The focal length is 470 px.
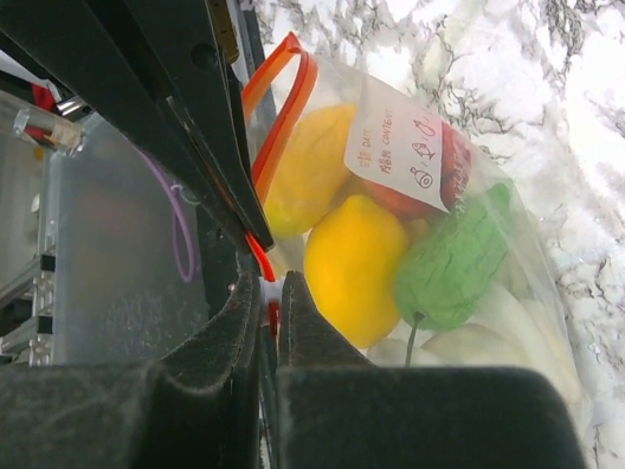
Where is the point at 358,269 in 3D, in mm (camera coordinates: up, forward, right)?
(-19, 252, 24)

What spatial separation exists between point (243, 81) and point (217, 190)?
1.619 feet

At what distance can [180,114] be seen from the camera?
14.6cm

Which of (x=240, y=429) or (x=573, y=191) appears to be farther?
(x=573, y=191)

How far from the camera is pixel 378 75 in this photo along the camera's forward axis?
19.23 inches

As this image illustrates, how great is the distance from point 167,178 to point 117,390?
2.224 feet

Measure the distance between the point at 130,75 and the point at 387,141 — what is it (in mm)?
145

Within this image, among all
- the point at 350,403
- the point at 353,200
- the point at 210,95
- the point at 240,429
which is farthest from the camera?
the point at 353,200

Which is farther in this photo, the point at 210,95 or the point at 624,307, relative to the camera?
the point at 624,307

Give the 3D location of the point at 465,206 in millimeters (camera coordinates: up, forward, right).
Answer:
(16, 264, 86)

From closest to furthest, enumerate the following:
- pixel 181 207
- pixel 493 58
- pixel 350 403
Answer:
pixel 350 403 < pixel 493 58 < pixel 181 207

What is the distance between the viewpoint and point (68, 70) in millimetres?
120

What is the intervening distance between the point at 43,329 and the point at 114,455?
88.8cm

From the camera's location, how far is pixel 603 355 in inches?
12.62

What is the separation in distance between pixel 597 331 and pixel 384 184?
0.205 metres

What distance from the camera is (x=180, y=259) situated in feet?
2.005

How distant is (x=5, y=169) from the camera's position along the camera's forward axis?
2315 millimetres

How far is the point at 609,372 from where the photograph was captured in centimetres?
31.6

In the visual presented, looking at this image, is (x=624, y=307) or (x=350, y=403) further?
(x=624, y=307)

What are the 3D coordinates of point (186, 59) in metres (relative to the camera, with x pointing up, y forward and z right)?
(0.051, 0.133, -0.037)

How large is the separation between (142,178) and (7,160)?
212.4cm

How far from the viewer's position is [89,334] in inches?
27.88

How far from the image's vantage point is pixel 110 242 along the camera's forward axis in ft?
2.405
